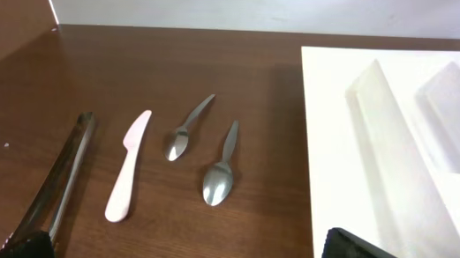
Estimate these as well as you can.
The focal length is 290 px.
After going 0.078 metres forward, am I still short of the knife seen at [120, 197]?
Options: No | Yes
Yes
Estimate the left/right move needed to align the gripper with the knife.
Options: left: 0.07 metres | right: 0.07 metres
left: 0.07 metres
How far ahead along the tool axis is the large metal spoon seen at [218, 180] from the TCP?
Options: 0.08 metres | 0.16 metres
0.16 metres
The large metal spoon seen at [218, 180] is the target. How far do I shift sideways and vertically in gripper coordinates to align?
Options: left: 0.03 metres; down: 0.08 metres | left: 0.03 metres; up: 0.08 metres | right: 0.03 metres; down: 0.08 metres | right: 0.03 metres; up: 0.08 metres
right: 0.03 metres; down: 0.08 metres
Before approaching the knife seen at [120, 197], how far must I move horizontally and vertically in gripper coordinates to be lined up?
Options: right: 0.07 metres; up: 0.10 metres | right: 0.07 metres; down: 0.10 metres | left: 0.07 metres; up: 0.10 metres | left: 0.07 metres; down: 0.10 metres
left: 0.07 metres; down: 0.10 metres
